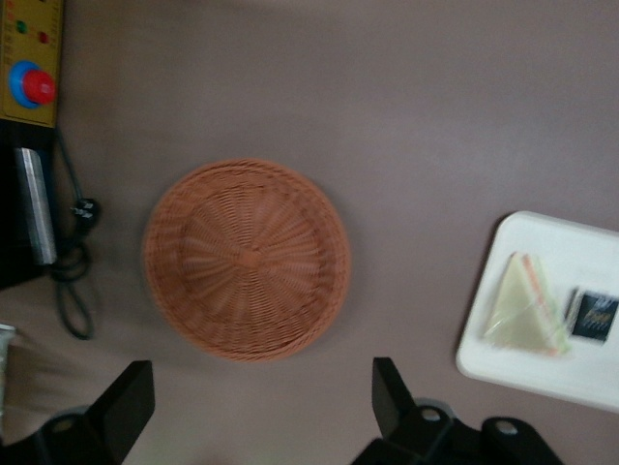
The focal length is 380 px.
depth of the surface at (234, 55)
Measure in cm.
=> 53.7 centimeters
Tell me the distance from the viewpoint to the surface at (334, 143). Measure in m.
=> 0.551 meters
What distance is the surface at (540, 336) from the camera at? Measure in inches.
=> 22.9 inches
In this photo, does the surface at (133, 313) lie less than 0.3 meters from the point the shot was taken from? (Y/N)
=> N
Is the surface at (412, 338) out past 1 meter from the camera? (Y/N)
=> N
